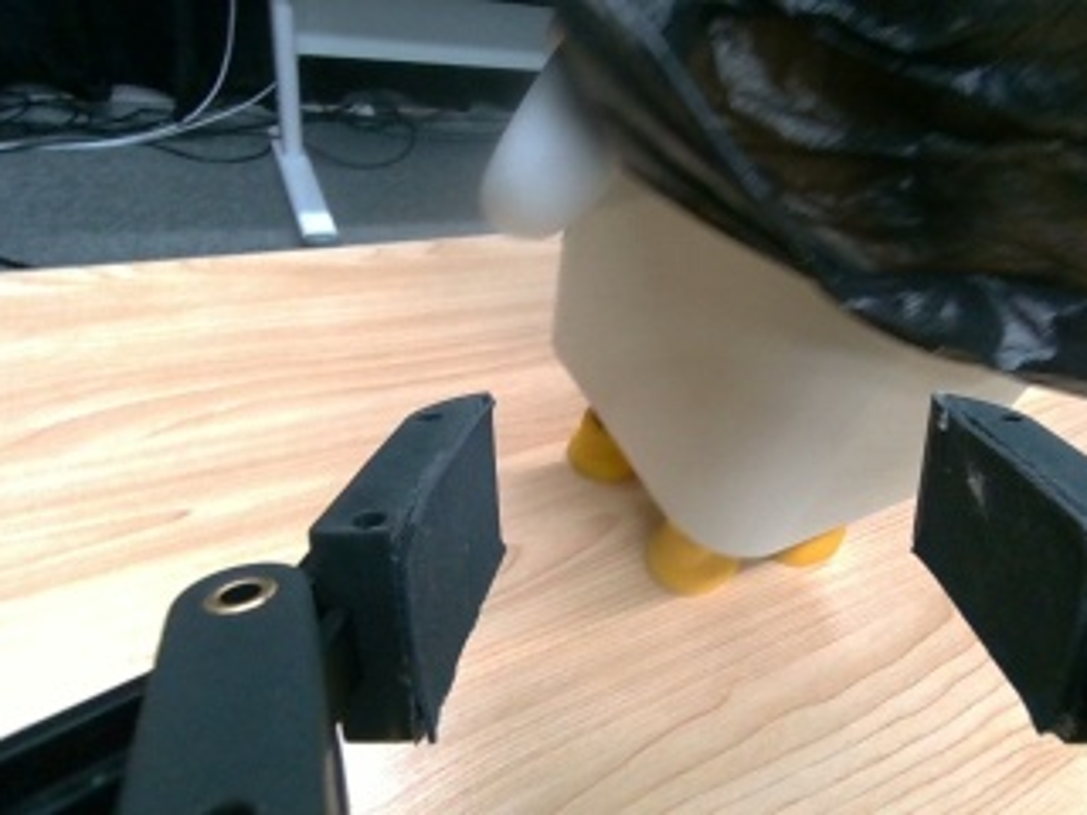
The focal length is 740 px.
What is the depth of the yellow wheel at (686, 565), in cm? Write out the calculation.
Real size: about 3.4 cm
Endpoints: (651, 547), (720, 583)
Size in the image = sqrt((720 - 651)^2 + (583 - 547)^2) = 78 px
Depth = focal length * real size / size in the image = 740 * 3.4 / 78 = 32.3 cm
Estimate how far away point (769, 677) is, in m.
0.30
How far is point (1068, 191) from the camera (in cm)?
13.2
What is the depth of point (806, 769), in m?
0.27
